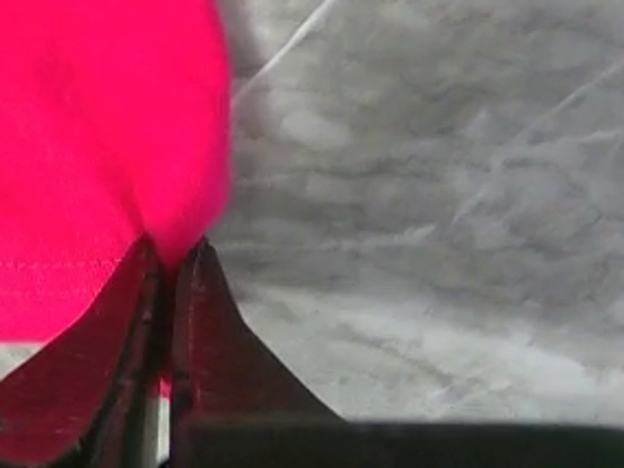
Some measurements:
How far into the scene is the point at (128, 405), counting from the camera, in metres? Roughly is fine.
Estimated at 0.08 metres.
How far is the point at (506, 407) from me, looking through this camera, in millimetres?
The camera is 172 millimetres from the point at (506, 407).
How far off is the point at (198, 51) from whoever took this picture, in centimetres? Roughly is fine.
I'd estimate 12 centimetres.
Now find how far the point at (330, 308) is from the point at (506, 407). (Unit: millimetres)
Estimated: 41 millimetres.
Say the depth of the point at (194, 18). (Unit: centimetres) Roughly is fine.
12 centimetres.
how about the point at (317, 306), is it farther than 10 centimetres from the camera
Yes.
